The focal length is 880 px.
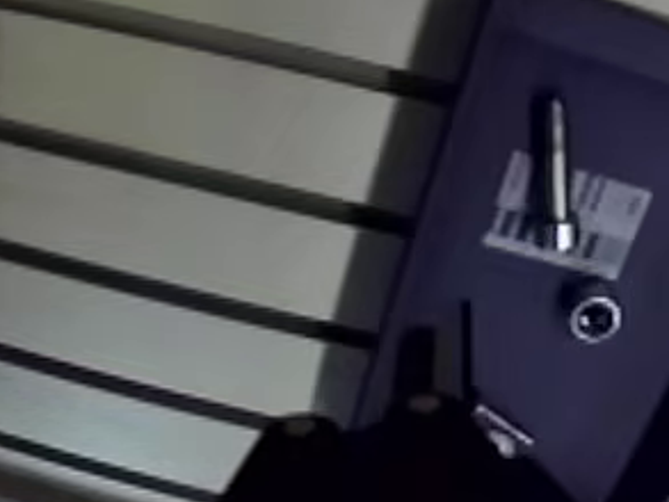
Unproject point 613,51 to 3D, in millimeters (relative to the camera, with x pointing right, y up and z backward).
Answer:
(80, 59, -242)

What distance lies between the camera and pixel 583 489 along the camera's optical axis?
1.132 feet

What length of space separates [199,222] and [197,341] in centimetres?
5.1

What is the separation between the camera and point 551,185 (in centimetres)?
27.7

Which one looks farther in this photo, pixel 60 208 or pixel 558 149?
pixel 60 208

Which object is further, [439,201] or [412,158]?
[412,158]

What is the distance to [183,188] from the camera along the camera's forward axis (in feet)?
1.016

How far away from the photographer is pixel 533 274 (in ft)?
0.992

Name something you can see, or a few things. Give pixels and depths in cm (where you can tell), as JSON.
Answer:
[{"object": "slotted aluminium table", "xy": [65, 99], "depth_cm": 30.0}, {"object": "long silvery metal bolt", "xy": [555, 167], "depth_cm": 27.4}, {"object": "white barcode label", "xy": [601, 224], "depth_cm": 29.1}, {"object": "small bright metal ring", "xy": [597, 313]}]

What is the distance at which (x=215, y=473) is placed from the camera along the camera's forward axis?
0.369 metres

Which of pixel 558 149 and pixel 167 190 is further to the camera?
pixel 167 190

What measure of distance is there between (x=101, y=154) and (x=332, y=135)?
87mm

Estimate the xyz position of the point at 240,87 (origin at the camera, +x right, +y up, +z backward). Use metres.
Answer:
(-0.032, 0.055, -0.292)

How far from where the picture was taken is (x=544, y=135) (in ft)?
0.907

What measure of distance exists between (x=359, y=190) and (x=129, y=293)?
0.330 feet

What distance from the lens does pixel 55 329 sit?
13.56 inches

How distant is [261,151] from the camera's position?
0.301 m

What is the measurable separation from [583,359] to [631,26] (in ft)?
0.433
